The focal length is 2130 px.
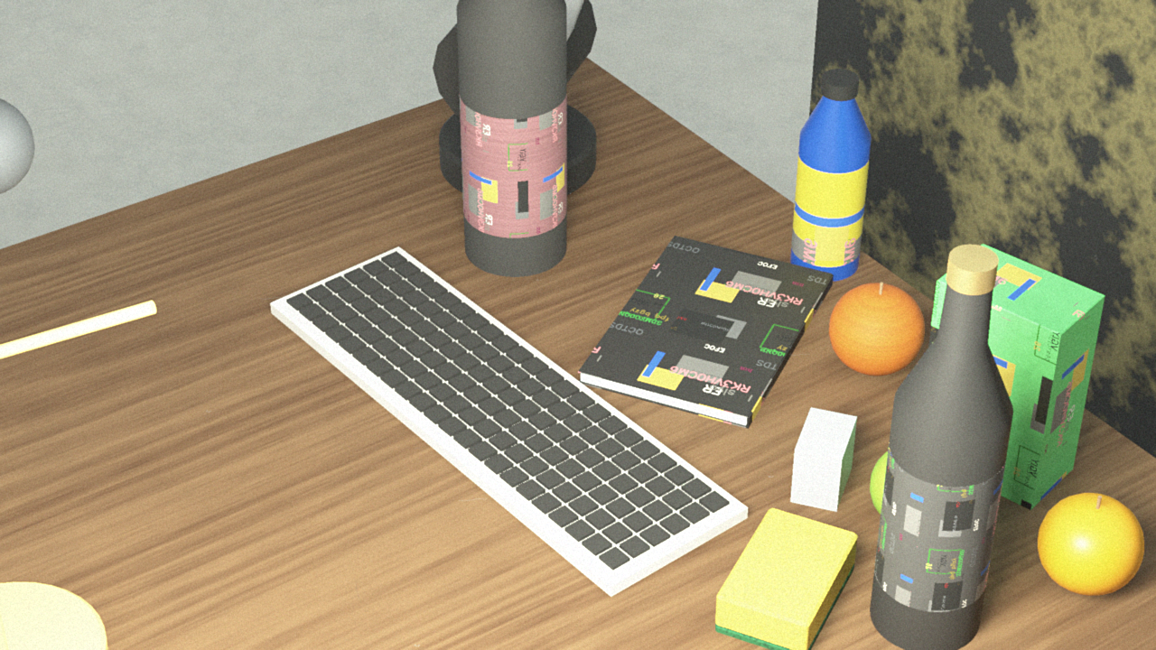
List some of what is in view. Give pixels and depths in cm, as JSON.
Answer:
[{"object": "sponge", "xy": [786, 582], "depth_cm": 145.5}, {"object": "block", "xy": [823, 459], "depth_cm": 154.1}]

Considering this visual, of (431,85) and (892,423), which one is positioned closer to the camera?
(892,423)

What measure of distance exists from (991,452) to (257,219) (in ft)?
2.540

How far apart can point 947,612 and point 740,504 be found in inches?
7.50

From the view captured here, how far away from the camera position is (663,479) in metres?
1.568

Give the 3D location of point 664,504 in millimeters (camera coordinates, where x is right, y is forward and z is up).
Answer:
(63, 1546, -130)

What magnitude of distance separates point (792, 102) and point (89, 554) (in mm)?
2339

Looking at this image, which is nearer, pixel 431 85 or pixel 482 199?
pixel 482 199

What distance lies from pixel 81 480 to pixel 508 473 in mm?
320

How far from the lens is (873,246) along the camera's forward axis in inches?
93.29

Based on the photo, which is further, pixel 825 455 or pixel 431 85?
pixel 431 85

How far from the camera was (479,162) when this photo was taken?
1.748m

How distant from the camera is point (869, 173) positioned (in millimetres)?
2331

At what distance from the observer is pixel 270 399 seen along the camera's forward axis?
167.0 cm

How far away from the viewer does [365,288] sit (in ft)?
5.780

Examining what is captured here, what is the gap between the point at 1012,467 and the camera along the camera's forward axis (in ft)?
5.111

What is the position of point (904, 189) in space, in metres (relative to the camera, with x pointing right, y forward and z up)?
(0.350, 2.289, 0.146)

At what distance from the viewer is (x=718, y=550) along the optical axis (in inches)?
60.30
